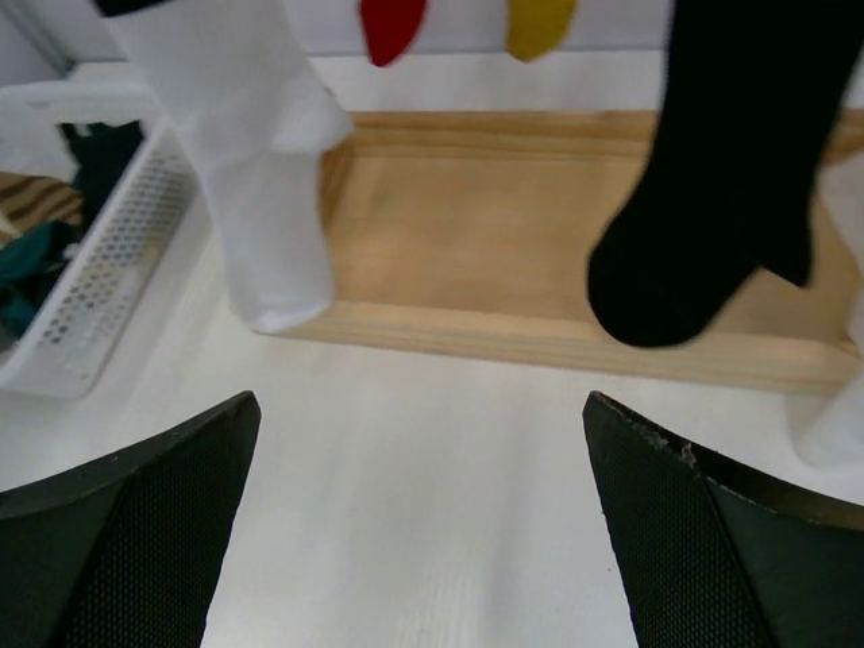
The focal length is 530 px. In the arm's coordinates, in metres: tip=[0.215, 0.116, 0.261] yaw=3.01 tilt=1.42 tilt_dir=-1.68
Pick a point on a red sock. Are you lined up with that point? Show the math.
Red sock: pixel (392, 20)
Where the gripper would land if lowered vertically: (490, 547)
Gap right in the image ≈ -0.045 m
Gap up in the image ≈ 0.384 m
Image right, in the arm's axes = (cos(yaw), sin(yaw)) = (cos(3.01), sin(3.01)) = (-0.991, 0.131)
Image up, in the arm's axes = (-sin(yaw), cos(yaw)) = (-0.131, -0.991)
Move = gap right × image right + gap up × image up = -0.045 × (-0.991, 0.131) + 0.384 × (-0.131, -0.991) = (-0.006, -0.386) m
Target = tip + move = (0.215, 0.116) + (-0.006, -0.386) = (0.209, -0.270) m
Distance to move = √((-0.006)² + (-0.386)²) = 0.386 m
Lined up (within 0.02 m)? 0.386 ≥ 0.02, so no
